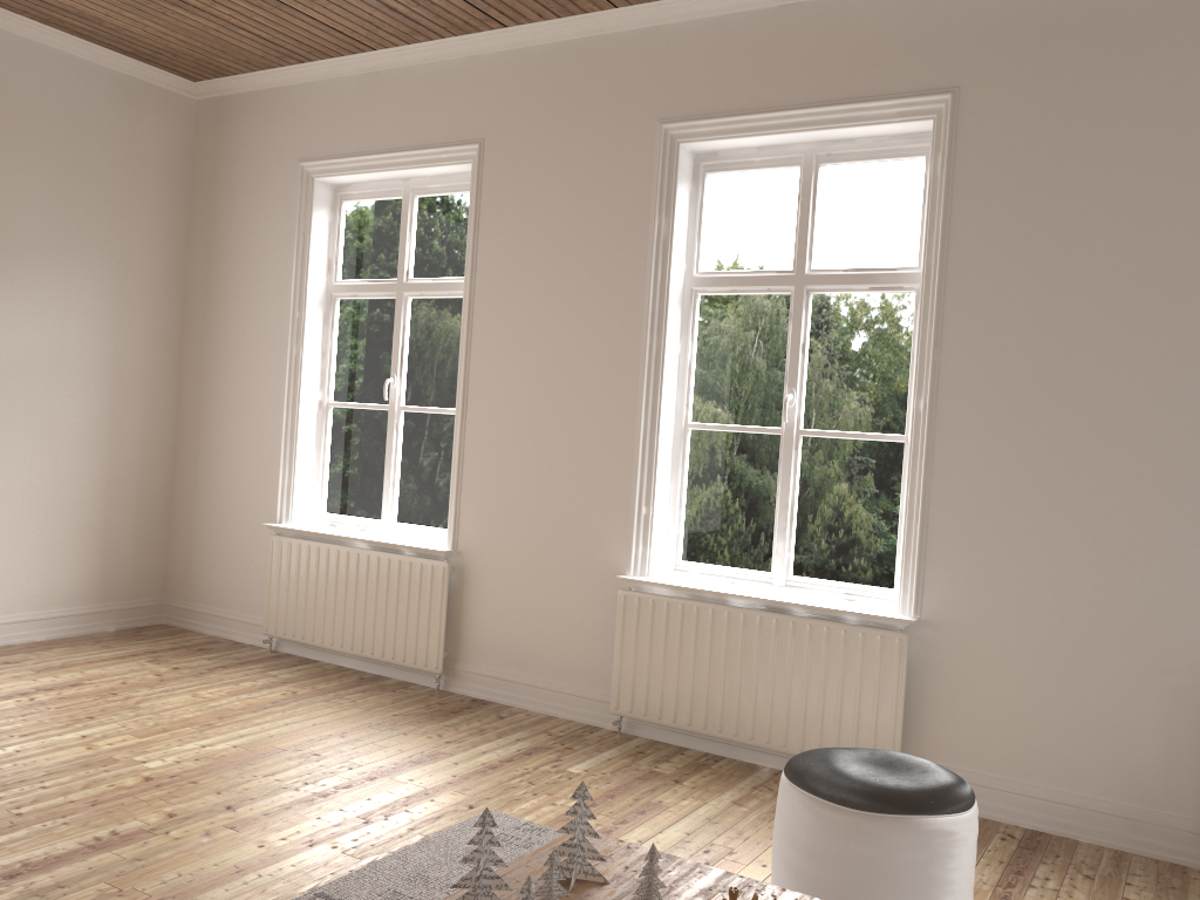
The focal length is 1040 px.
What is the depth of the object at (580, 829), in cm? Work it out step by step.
Endpoints: (582, 781), (603, 885)
Actual size: about 22.7 cm
Size in pixels = sqrt((603 - 582)^2 + (885 - 781)^2) = 106 px
Depth = focal length * actual size / size in pixels = 1040 * 22.7 / 106 = 222.7 cm
